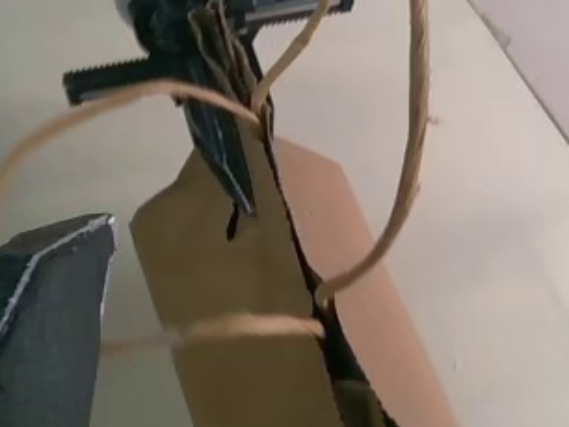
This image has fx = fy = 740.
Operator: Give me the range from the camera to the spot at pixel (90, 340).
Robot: About 0.094 m from the camera.
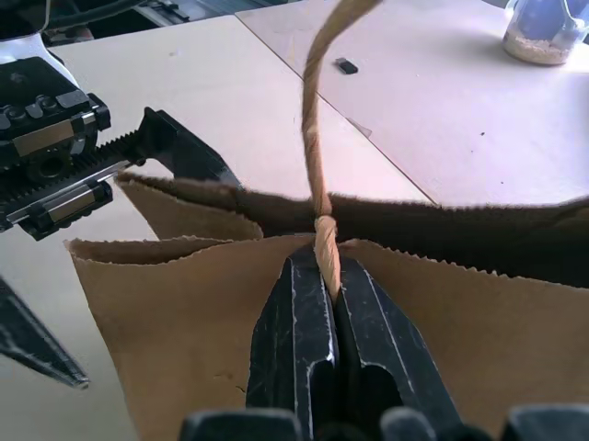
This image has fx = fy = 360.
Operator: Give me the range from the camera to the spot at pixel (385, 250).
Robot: About 0.086 m from the camera.
